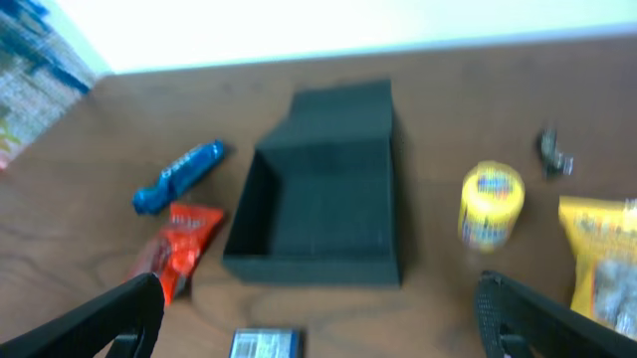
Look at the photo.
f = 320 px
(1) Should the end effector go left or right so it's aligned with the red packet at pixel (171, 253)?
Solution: left
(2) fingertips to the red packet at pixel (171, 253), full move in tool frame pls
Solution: left by 20.4 cm, then down by 21.3 cm, then forward by 29.4 cm
